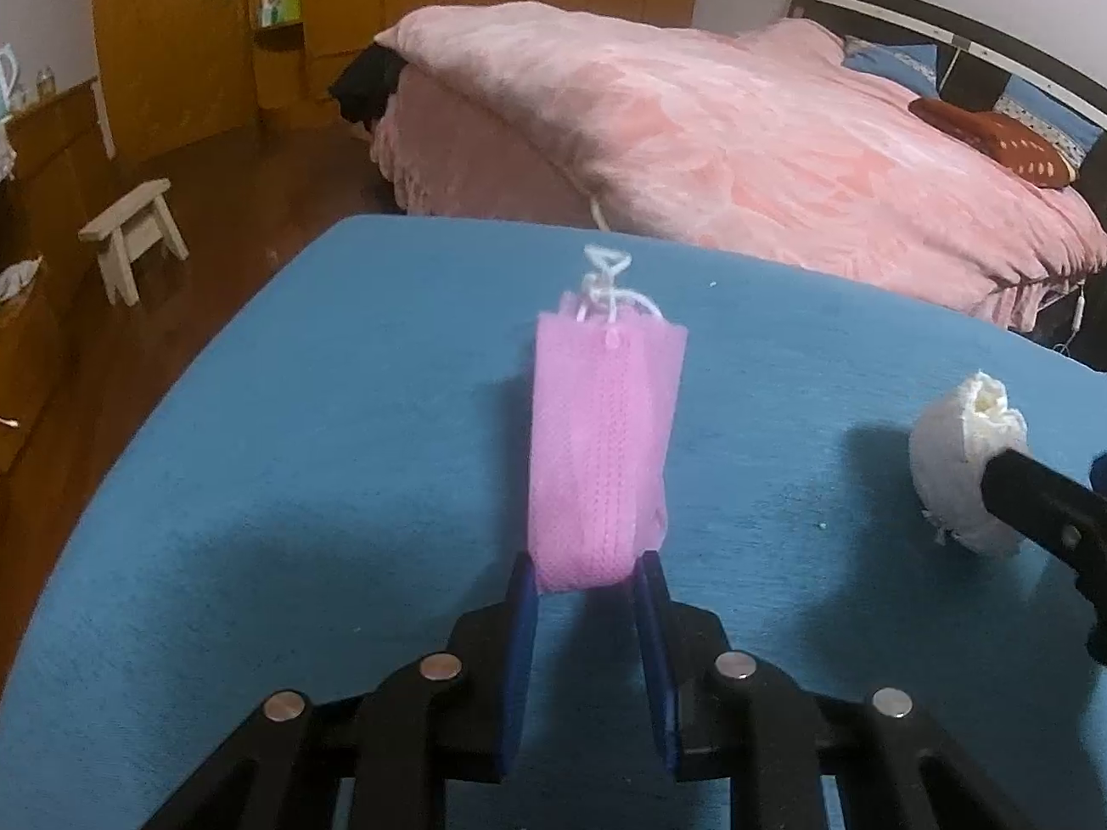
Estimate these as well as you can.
how wide would u say the folded pink face mask is
Something like 3.6 cm.
